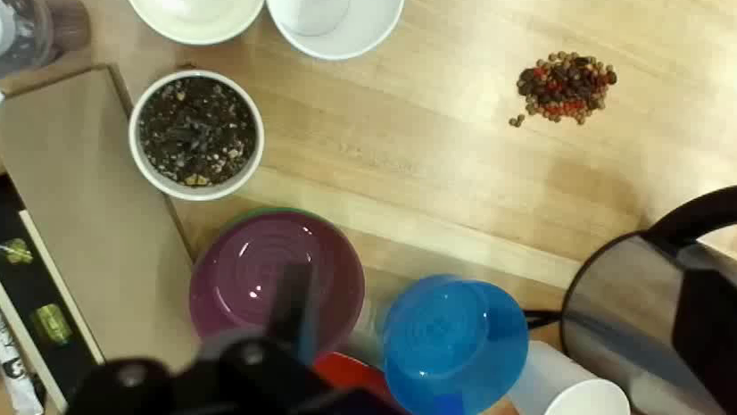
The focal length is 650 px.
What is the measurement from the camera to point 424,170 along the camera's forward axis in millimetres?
508

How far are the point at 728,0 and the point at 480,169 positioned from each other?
251 millimetres

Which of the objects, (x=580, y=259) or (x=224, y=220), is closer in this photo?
(x=224, y=220)

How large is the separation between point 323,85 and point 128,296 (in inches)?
8.01

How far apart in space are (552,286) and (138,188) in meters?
0.35

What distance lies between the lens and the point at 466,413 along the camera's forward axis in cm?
52.9

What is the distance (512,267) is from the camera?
552 mm

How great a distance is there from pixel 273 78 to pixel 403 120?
0.10 m

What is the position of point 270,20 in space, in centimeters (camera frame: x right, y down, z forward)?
(-6.7, -12.7, 45.0)

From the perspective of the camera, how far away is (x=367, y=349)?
0.54m

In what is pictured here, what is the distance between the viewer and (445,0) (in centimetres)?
47.7

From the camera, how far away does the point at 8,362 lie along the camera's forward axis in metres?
0.45

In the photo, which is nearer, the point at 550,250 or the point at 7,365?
the point at 7,365

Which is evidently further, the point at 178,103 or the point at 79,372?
the point at 79,372

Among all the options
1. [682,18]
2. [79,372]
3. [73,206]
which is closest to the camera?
[73,206]

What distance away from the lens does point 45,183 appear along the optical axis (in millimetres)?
431

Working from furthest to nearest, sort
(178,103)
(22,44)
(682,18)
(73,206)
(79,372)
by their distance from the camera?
(682,18)
(79,372)
(73,206)
(178,103)
(22,44)

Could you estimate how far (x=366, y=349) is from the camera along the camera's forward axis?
1.759ft

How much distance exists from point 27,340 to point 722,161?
57.8 cm

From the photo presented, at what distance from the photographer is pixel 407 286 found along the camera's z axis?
53.1 cm

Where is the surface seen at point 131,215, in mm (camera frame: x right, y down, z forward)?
(-162, 6, 450)

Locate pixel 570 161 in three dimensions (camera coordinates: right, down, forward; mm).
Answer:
(167, -38, 538)

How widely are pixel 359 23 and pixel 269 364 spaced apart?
1.170 ft
